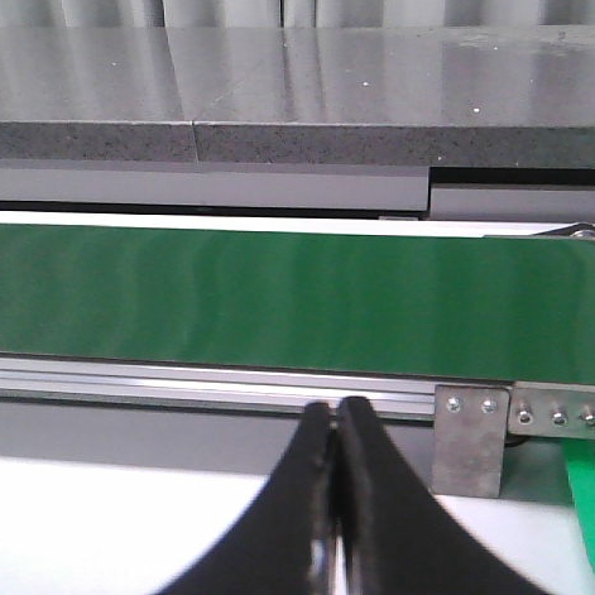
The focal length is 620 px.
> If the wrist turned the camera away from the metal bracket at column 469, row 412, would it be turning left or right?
Left
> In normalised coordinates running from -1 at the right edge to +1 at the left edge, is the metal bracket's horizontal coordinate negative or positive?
Negative
